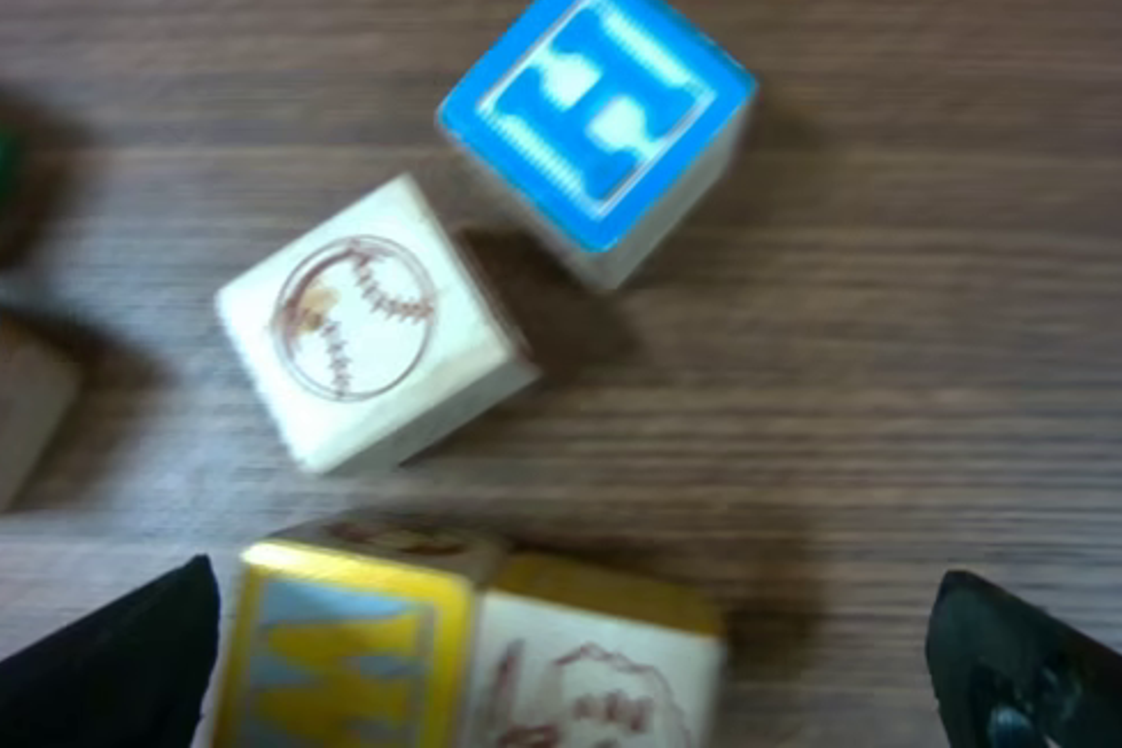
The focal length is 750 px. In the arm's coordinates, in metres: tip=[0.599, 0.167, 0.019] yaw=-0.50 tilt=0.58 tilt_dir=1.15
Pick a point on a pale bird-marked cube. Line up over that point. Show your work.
Pale bird-marked cube: pixel (593, 113)
Spot straight below the gripper: (571, 606)
Error right in the picture ≈ 0.002 m
Error up in the picture ≈ 0.063 m
Picture right, in the arm's axes = (cos(yaw), sin(yaw)) = (cos(-0.50), sin(-0.50)) = (0.878, -0.479)
Picture up, in the arm's axes = (-sin(yaw), cos(yaw)) = (0.479, 0.878)
Move = error right × picture right + error up × picture up = 0.002 × (0.878, -0.479) + 0.063 × (0.479, 0.878) = (0.032, 0.054) m
New position = tip + move = (0.599, 0.167) + (0.032, 0.054) = (0.631, 0.221) m
Distance to move = √(0.032² + 0.054²) = 0.063 m
Lined up before moving (within 0.02 m)? 0.063 ≥ 0.02, so no
